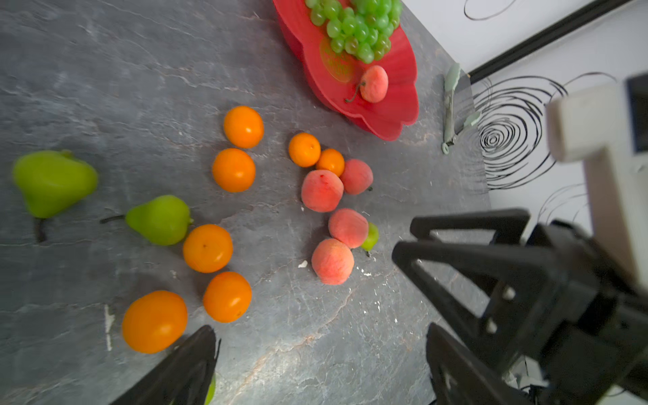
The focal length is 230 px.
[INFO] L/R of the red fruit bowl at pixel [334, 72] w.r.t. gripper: Right
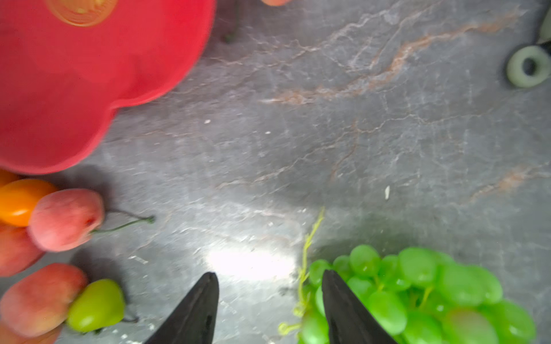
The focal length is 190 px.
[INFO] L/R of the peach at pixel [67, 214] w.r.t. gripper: Left
